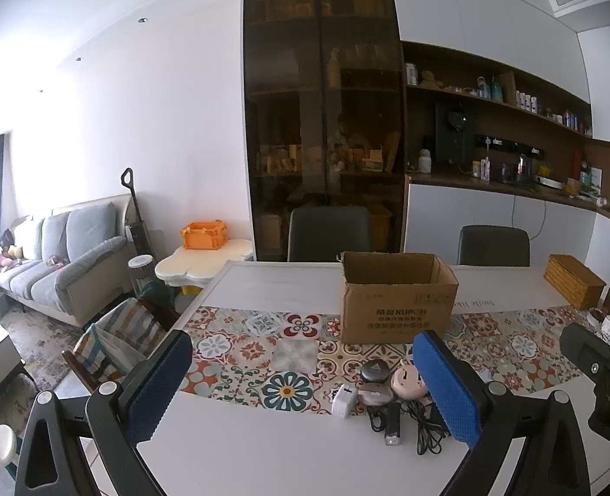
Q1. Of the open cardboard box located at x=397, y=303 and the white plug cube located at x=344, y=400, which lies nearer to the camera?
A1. The closer one is the white plug cube.

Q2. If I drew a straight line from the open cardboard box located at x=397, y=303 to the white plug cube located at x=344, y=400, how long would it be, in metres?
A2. Estimated: 0.209m.

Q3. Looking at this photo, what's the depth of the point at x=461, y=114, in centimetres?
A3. Around 128.2cm.

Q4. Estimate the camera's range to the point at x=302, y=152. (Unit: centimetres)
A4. Estimated at 136.9cm.

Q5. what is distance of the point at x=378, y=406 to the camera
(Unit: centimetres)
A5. About 36.1cm.

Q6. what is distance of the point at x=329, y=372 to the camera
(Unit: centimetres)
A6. It's 45.9cm away.

